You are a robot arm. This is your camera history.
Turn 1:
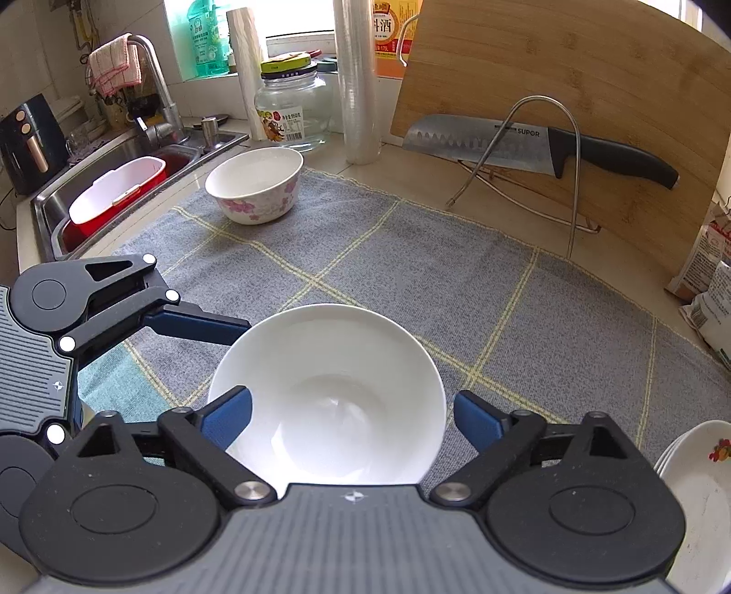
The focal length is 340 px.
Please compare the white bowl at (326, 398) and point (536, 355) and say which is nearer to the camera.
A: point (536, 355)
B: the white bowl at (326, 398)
B
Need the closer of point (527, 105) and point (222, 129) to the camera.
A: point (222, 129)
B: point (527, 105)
B
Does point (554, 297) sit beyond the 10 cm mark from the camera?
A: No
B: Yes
B
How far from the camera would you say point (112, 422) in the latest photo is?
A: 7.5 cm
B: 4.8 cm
A
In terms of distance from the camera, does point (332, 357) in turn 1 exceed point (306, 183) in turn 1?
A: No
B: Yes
A
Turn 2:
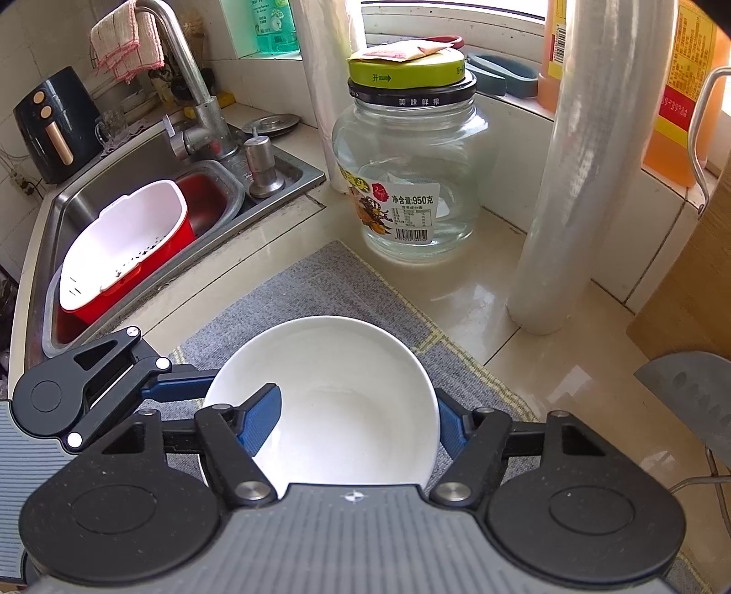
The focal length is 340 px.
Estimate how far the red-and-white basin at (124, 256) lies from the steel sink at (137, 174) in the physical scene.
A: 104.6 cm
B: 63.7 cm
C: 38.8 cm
C
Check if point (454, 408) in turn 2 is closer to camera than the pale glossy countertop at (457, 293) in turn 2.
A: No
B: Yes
B
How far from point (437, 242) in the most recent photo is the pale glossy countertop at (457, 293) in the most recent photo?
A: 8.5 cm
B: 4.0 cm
B
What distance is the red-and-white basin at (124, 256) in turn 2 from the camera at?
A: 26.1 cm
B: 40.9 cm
B
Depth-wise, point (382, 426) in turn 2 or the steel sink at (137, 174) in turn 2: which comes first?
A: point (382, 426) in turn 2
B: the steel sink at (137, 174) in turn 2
A
